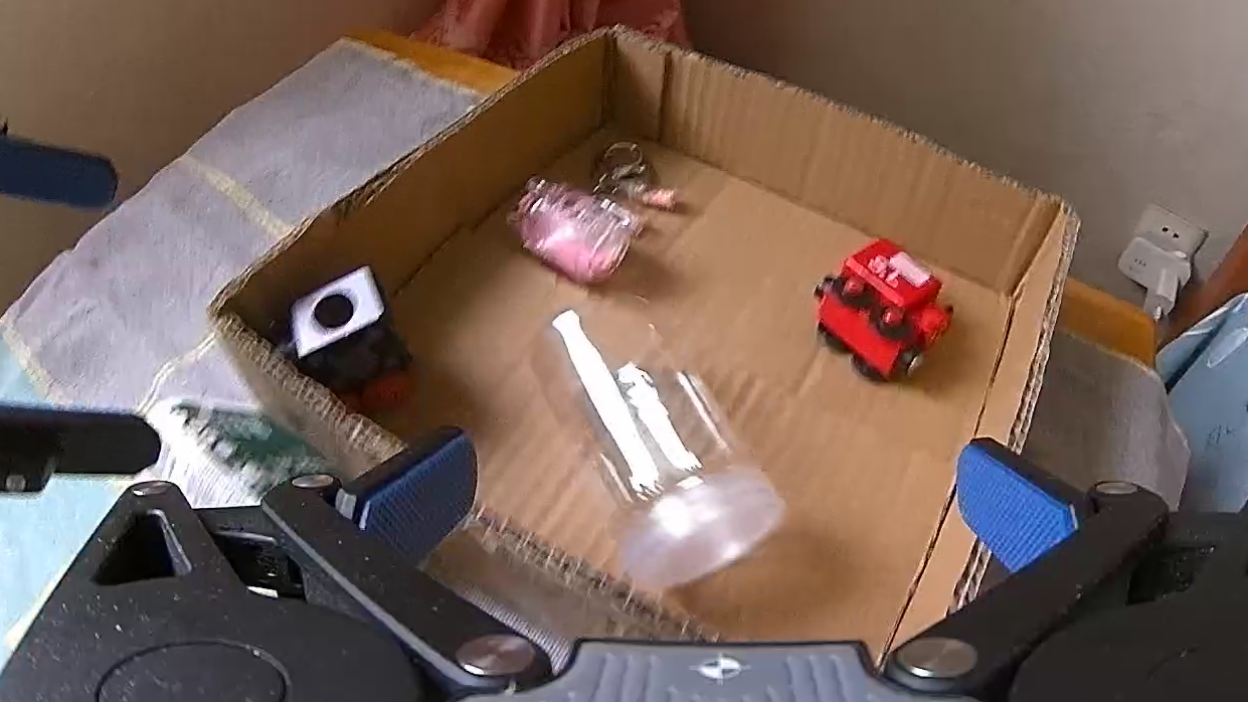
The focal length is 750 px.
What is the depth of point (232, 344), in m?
0.210
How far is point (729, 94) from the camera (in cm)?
36.6
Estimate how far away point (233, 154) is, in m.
0.367
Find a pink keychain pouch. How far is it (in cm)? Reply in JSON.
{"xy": [577, 234], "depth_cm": 31.5}
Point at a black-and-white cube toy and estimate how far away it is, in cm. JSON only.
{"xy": [344, 325], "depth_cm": 23.7}
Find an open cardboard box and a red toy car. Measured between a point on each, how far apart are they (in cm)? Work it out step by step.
Open cardboard box: pixel (1033, 340), depth: about 26.0 cm
Red toy car: pixel (884, 310), depth: about 29.6 cm
Difference across the image: about 5.1 cm
Depth difference = 29.6 - 26.0 = 3.6 cm
Total distance = sqrt(difference across the image^2 + depth difference^2) = sqrt(5.1^2 + 3.6^2) = 6.2 cm
